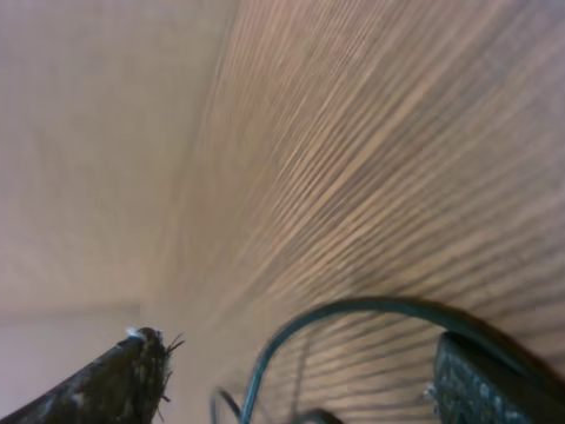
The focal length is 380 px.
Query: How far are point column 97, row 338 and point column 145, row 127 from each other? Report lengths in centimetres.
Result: Approximately 64.8 centimetres
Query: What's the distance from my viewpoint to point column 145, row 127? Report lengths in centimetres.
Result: Approximately 33.6 centimetres
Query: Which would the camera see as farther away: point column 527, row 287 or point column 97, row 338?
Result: Point column 97, row 338
